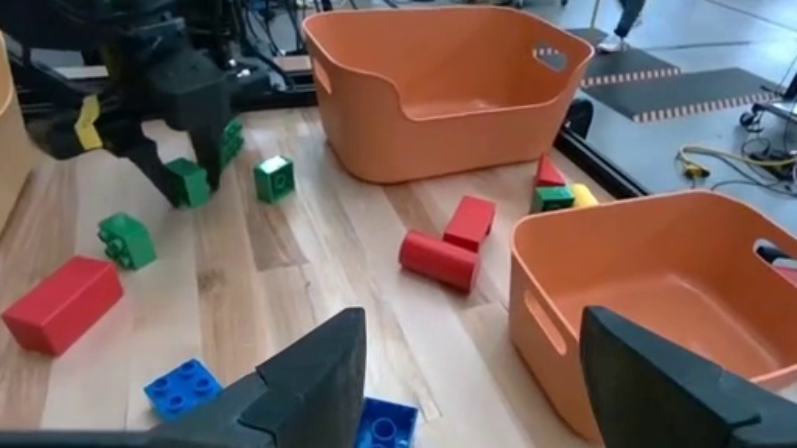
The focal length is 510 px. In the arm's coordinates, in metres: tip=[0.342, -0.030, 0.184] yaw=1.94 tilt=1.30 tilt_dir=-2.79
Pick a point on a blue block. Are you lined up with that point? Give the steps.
Blue block: at (379, 445)
Spot straight below the gripper: below the picture
Offset right in the picture ≈ -0.024 m
Offset up in the picture ≈ 0.078 m
Picture right, in the arm's axes = (cos(yaw), sin(yaw)) = (cos(1.94), sin(1.94)) = (-0.361, 0.933)
Picture up, in the arm's axes = (-sin(yaw), cos(yaw)) = (-0.933, -0.361)
Move = offset right × picture right + offset up × picture up = -0.024 × (-0.361, 0.933) + 0.078 × (-0.933, -0.361) = (-0.064, -0.051) m
Target = tip + move = (0.342, -0.030) + (-0.064, -0.051) = (0.278, -0.081) m
Length of the move = √((-0.064)² + (-0.051)²) = 0.082 m
Lined up (within 0.02 m)? 0.082 ≥ 0.02, so no
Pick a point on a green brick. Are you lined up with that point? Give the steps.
Green brick: at (193, 182)
Spot straight below the gripper: below the picture
Offset right in the picture ≈ -0.202 m
Offset up in the picture ≈ 0.310 m
Picture right, in the arm's axes = (cos(yaw), sin(yaw)) = (cos(1.94), sin(1.94)) = (-0.361, 0.933)
Picture up, in the arm's axes = (-sin(yaw), cos(yaw)) = (-0.933, -0.361)
Move = offset right × picture right + offset up × picture up = -0.202 × (-0.361, 0.933) + 0.310 × (-0.933, -0.361) = (-0.216, -0.300) m
Target = tip + move = (0.342, -0.030) + (-0.216, -0.300) = (0.126, -0.330) m
Length of the move = √((-0.216)² + (-0.300)²) = 0.370 m
Lined up (within 0.02 m)? 0.370 ≥ 0.02, so no
